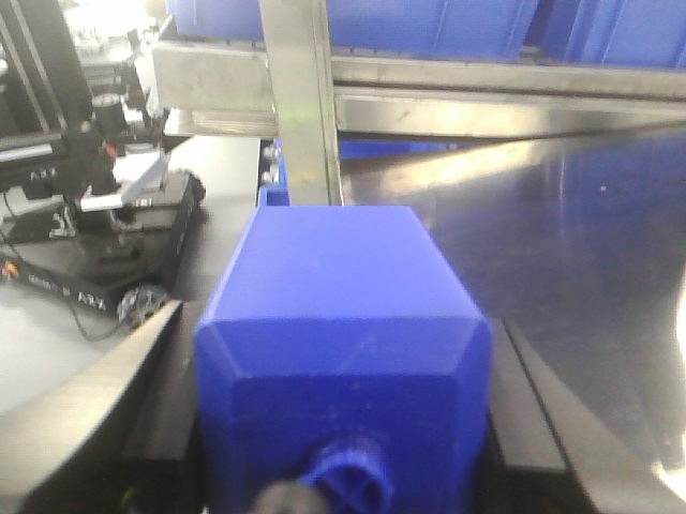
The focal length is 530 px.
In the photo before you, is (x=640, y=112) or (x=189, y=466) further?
(x=640, y=112)

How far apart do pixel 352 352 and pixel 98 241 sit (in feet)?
5.01

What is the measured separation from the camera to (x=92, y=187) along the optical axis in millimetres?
1194

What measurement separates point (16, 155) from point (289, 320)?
1260mm

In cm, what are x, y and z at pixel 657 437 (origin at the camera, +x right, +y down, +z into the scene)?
(19.1, 11.7, 30.7)

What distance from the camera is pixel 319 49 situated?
52.6 cm

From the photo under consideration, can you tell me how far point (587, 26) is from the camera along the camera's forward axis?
636mm

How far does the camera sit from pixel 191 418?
0.263 feet

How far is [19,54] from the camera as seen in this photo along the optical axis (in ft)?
3.74

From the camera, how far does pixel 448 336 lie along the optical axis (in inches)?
2.86

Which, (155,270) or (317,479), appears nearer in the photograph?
(317,479)

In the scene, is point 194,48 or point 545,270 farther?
point 194,48

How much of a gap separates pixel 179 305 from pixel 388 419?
57 millimetres

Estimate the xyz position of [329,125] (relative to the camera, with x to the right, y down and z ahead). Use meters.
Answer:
(0.003, -0.118, 0.572)

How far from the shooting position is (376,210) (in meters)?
0.14

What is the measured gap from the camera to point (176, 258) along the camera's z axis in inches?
60.22

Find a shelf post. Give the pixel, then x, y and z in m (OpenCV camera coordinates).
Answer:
(299, 107), at (-0.029, -0.134, 0.558)

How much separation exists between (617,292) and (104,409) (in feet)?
1.36
